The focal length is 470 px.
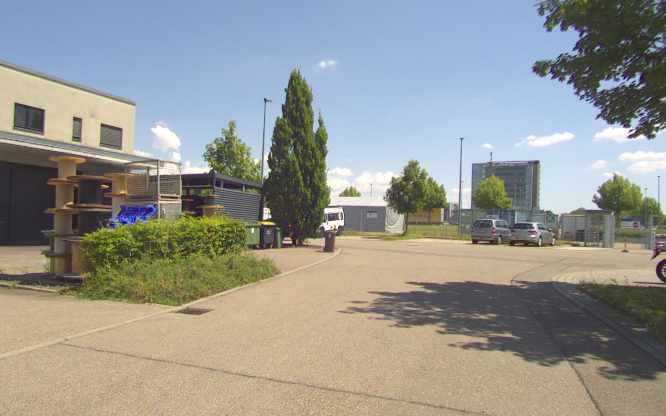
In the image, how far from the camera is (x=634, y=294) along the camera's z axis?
9.13m

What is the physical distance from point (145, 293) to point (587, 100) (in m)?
9.79

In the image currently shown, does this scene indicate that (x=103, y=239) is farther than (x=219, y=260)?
No

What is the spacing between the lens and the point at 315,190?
80.3ft

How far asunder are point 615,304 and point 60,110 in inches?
1063

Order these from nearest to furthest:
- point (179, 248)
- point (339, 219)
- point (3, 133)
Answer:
point (179, 248) < point (3, 133) < point (339, 219)

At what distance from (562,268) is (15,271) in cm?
1689

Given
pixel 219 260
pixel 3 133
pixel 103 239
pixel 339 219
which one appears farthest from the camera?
pixel 339 219

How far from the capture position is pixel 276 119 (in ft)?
83.7

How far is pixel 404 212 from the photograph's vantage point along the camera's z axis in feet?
123

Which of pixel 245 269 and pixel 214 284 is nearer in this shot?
pixel 214 284

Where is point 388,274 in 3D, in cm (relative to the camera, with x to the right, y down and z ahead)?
(154, 181, 1352)

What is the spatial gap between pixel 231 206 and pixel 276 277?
429 inches

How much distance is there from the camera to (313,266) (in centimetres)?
1550

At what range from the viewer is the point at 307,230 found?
81.0ft

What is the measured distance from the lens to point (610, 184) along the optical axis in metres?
78.5

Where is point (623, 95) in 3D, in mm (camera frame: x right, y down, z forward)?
(5598, -2123, 9843)

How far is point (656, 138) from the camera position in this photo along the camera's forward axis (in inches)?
415

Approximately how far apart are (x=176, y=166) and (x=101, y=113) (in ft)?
62.7

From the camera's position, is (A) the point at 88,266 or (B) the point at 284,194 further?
(B) the point at 284,194

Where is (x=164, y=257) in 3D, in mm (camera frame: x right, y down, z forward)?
(-3813, 1075, 10366)

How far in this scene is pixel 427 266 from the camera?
52.7 ft

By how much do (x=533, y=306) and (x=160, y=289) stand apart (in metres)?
6.70
